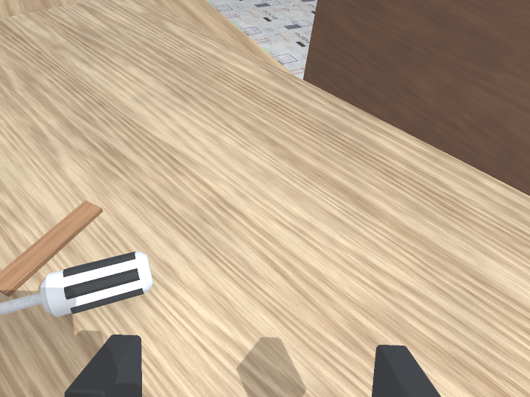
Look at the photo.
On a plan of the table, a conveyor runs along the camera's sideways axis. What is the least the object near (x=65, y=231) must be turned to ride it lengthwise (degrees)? Around 65°
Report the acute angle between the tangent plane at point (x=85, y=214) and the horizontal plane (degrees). Around 0°
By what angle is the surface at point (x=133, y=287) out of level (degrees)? Around 68°
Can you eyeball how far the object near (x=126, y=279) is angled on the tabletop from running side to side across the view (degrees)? Around 21°
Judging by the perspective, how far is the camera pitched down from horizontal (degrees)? Around 47°
